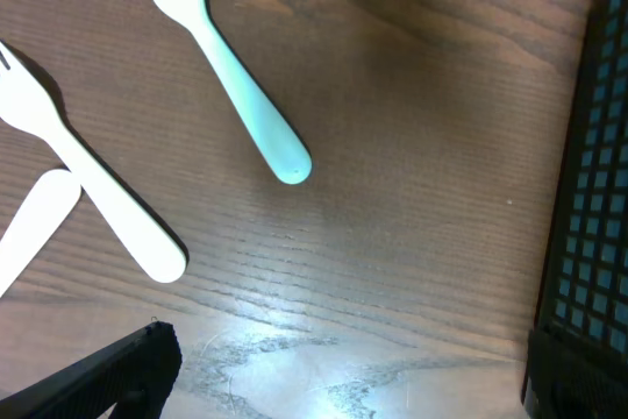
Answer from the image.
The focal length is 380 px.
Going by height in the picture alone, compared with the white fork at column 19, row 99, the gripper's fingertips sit lower.
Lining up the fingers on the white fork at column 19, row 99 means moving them 176 millimeters to the left and 37 millimeters up.
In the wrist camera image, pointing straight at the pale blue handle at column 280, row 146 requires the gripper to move up.
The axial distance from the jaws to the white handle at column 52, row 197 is 118 millimeters.
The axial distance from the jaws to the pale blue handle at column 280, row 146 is 138 millimeters.
